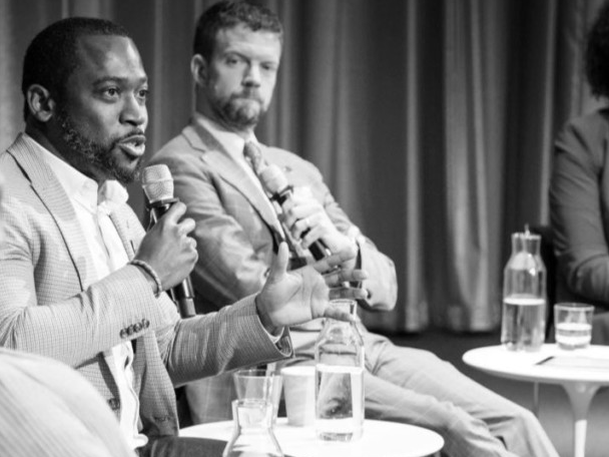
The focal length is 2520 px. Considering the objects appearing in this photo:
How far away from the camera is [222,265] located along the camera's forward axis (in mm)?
5805

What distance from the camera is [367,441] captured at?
184 inches

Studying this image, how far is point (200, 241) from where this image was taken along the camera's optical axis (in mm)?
5892

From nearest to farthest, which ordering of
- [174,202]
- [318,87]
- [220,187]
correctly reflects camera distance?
[174,202], [220,187], [318,87]

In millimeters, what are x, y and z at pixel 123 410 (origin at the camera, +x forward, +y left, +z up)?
(4209, 302, -303)

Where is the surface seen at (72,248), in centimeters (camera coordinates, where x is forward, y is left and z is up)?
(418, 38, -3)

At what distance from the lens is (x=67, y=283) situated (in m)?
4.14

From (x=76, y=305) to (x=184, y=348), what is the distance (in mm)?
786

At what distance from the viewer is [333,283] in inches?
193

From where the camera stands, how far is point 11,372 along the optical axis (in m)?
2.31

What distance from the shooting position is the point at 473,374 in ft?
34.9

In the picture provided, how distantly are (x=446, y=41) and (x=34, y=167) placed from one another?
7200 millimetres

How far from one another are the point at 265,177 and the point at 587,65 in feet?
9.06

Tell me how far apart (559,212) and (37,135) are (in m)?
3.15

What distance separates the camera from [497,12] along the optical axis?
1149 centimetres

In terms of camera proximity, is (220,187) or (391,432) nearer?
(391,432)

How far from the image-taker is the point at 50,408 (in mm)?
2316

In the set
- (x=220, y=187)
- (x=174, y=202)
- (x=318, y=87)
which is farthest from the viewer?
(x=318, y=87)

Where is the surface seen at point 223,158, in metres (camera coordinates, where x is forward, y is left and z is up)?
(6.23, 0.20, 0.17)

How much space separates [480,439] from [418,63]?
250 inches

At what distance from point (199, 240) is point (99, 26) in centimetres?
143

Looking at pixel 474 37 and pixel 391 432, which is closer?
pixel 391 432
